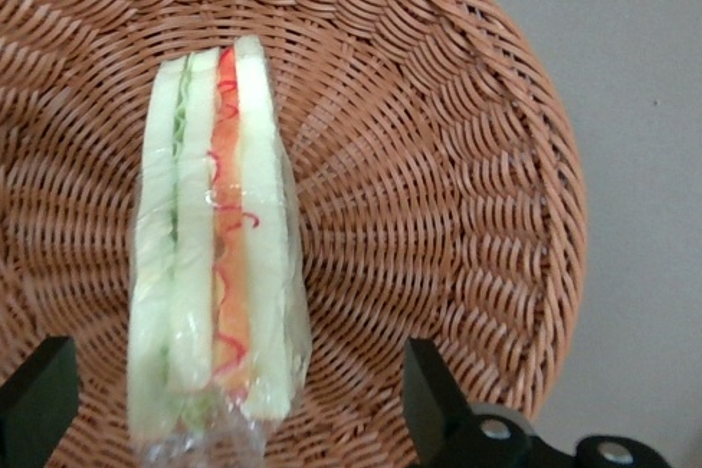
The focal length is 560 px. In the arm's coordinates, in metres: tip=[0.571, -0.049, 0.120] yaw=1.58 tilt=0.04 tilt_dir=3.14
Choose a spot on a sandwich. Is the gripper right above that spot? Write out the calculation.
Sandwich: at (212, 262)
Spot straight below the gripper: (244, 347)
Gap right in the picture ≈ -0.010 m
Gap up in the picture ≈ 0.023 m
Picture right, in the arm's axes = (cos(yaw), sin(yaw)) = (cos(1.58), sin(1.58)) = (-0.009, 1.000)
Picture up, in the arm's axes = (-sin(yaw), cos(yaw)) = (-1.000, -0.009)
Move = gap right * picture right + gap up * picture up = -0.010 * (-0.009, 1.000) + 0.023 * (-1.000, -0.009) = (-0.023, -0.010) m
Target = tip + move = (0.571, -0.049) + (-0.023, -0.010) = (0.548, -0.059) m
Length of the move = sqrt((-0.023)^2 + (-0.010)^2) = 0.025 m
Lined up (within 0.02 m)? 0.025 >= 0.02, so no
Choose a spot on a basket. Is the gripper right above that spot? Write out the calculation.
Basket: at (440, 176)
Spot straight below the gripper: (244, 347)
Gap right in the picture ≈ 0.086 m
Gap up in the picture ≈ 0.035 m
Picture right, in the arm's axes = (cos(yaw), sin(yaw)) = (cos(1.58), sin(1.58)) = (-0.009, 1.000)
Picture up, in the arm's axes = (-sin(yaw), cos(yaw)) = (-1.000, -0.009)
Move = gap right * picture right + gap up * picture up = 0.086 * (-0.009, 1.000) + 0.035 * (-1.000, -0.009) = (-0.036, 0.086) m
Target = tip + move = (0.571, -0.049) + (-0.036, 0.086) = (0.535, 0.037) m
Length of the move = sqrt((-0.036)^2 + 0.086^2) = 0.093 m
Lined up (within 0.02 m)? 0.093 >= 0.02, so no
